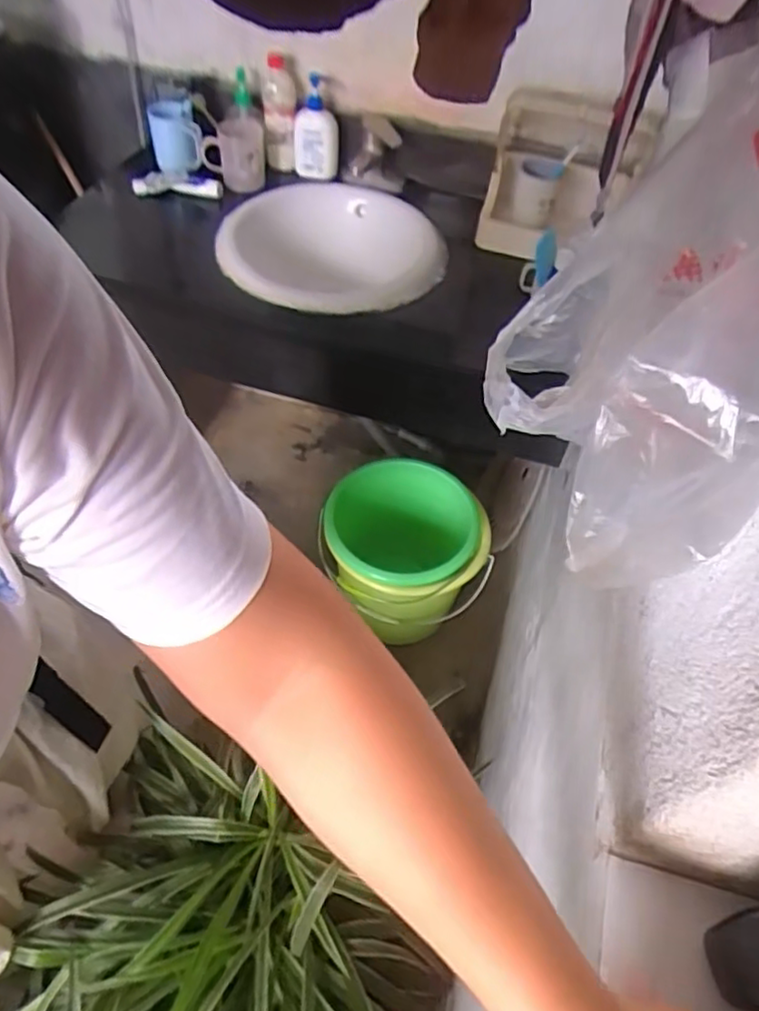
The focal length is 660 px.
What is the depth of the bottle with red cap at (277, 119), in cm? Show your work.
Endpoints: (279, 52), (279, 172)
Actual size ~ 23.7 cm
Size in the image = 172 - 52 = 120 px
Depth = focal length * actual size / size in the image = 660 * 23.7 / 120 = 130.3 cm
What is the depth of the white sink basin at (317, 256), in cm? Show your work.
Endpoints: (214, 243), (447, 253)
Actual size ~ 43.5 cm
Size in the image = sqrt((447 - 214)**2 + (253 - 243)**2) = 233 px
Depth = focal length * actual size / size in the image = 660 * 43.5 / 233 = 123.2 cm
